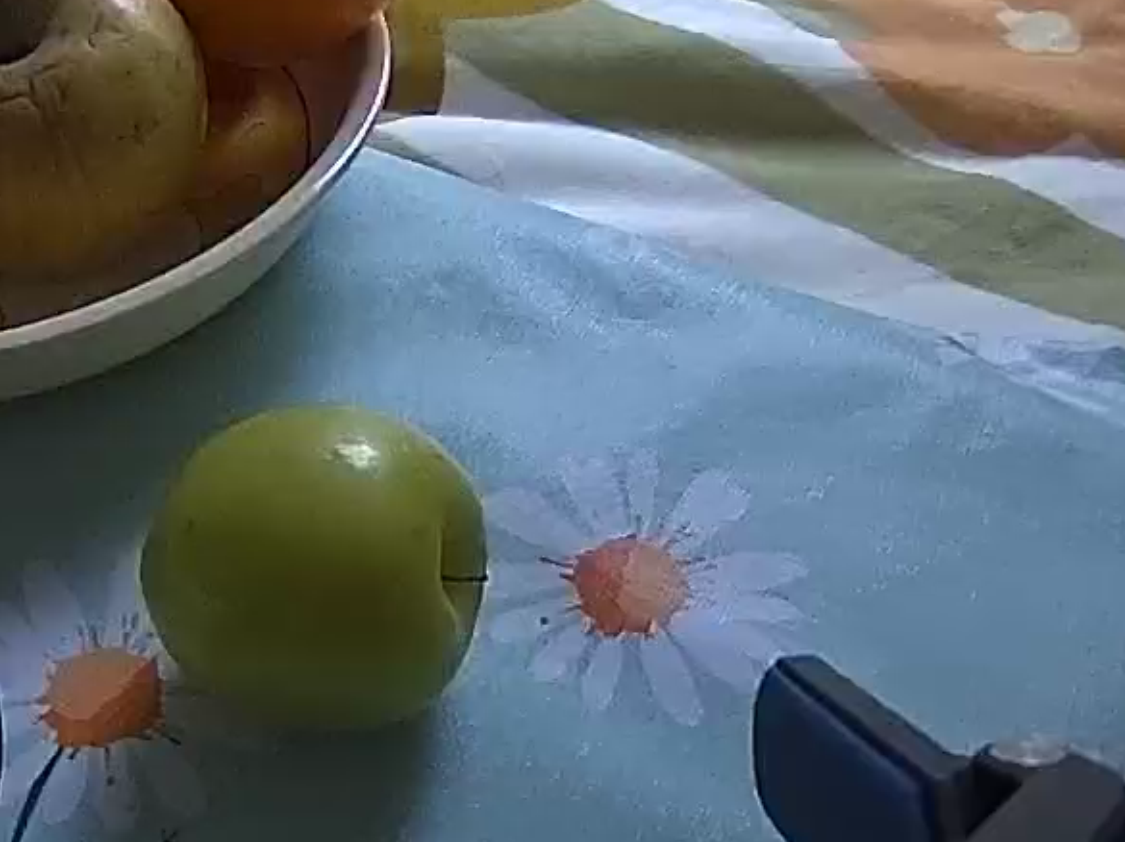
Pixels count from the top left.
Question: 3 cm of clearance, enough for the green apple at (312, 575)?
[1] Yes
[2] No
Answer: 2

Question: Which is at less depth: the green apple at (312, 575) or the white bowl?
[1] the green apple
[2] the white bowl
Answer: 1

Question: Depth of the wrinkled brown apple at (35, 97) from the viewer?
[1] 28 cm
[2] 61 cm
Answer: 1

